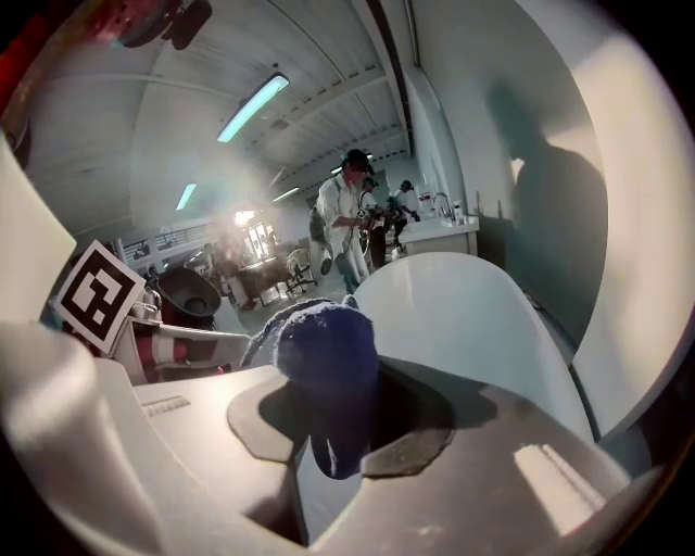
the point at [327, 286] distance from lens = 305 cm
more distant of the blue cloth at [324, 352] / the point at [437, 306] = the point at [437, 306]
depth to the point at [427, 275] = 83 cm
true distance the point at [437, 306] to the blue cloth at [324, 352] = 85 cm
camera distance difference the point at [289, 285] vs the point at [412, 395] = 321 cm
